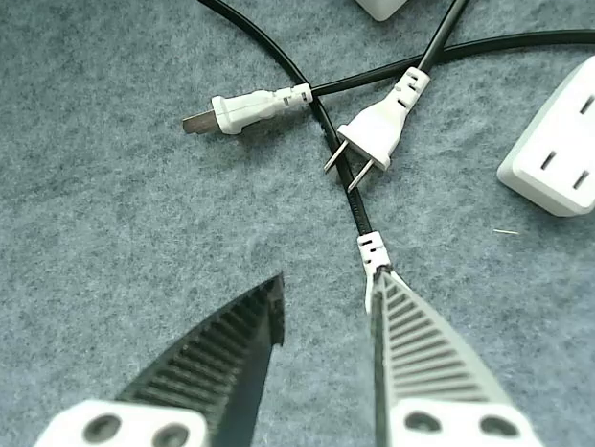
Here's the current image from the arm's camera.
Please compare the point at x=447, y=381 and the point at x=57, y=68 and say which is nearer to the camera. the point at x=447, y=381
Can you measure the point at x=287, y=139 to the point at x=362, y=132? around 35 millimeters
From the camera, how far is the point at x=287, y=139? around 184 millimeters
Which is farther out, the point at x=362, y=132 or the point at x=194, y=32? the point at x=194, y=32
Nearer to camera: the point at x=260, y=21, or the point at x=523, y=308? the point at x=523, y=308
